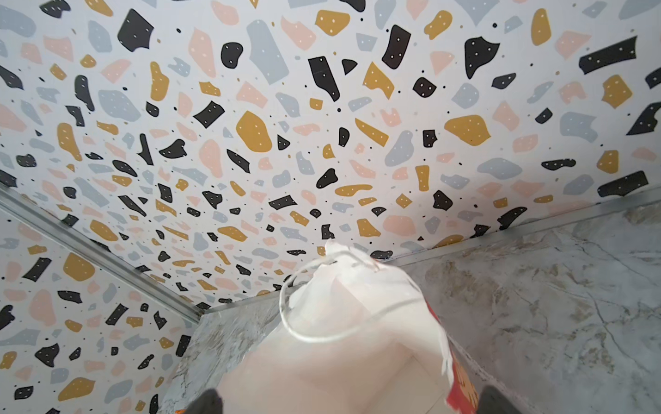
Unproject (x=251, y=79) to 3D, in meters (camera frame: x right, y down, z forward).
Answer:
(-0.108, -0.164, 0.452)

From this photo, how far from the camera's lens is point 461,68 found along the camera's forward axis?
15.06 inches

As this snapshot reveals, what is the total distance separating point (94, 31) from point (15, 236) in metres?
0.517

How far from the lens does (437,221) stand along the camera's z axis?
0.548 metres

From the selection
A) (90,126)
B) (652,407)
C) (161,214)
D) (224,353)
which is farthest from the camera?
(224,353)

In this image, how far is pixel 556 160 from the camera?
1.405 feet

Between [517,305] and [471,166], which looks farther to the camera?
[471,166]

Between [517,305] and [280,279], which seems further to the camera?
[280,279]

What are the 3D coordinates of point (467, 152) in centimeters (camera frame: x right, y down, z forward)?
(20.4, -7.4, 45.3)

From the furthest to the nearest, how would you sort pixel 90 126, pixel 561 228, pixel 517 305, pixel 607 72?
pixel 90 126 > pixel 561 228 > pixel 517 305 > pixel 607 72

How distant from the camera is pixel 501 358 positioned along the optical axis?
0.381m

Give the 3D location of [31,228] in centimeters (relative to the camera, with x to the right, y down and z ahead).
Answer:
(-65.8, 4.7, 73.1)

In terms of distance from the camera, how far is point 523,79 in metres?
0.374

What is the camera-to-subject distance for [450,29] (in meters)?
0.360

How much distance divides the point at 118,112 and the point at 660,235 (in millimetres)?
792

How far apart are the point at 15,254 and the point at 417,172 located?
843 millimetres

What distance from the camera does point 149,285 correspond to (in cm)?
86.9

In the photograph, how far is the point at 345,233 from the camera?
24.31 inches

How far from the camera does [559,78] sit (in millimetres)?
364

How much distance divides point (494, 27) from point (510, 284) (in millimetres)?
318

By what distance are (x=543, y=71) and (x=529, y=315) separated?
288 millimetres

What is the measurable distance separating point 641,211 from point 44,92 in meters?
0.899

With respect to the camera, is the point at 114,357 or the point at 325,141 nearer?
the point at 325,141
